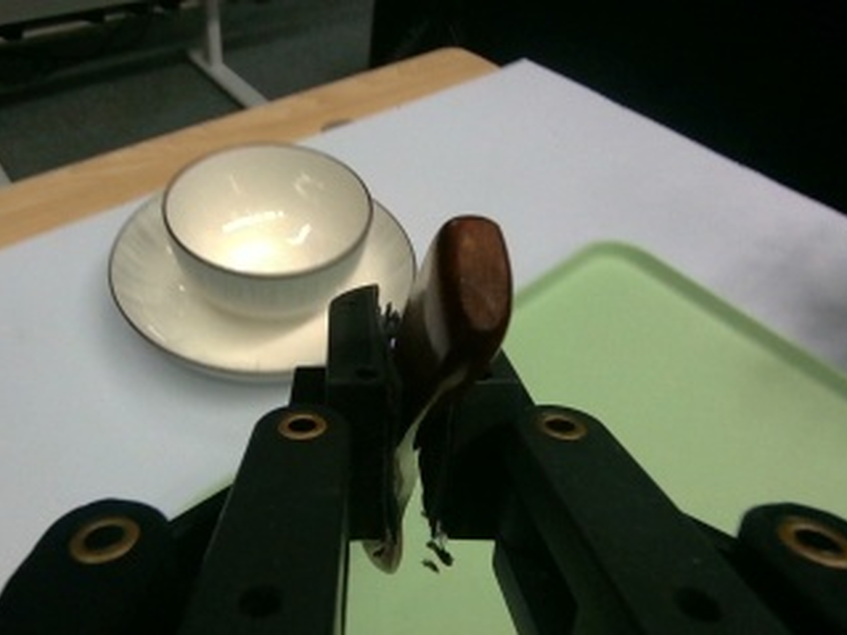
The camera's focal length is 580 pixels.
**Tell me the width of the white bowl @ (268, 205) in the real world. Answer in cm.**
10.8 cm.

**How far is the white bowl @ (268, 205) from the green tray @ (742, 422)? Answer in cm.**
30.9 cm.

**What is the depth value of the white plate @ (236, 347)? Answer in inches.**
13.0 in.

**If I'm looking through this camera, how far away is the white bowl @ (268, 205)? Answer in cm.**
36.0 cm.

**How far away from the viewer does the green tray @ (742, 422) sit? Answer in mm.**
331 mm.

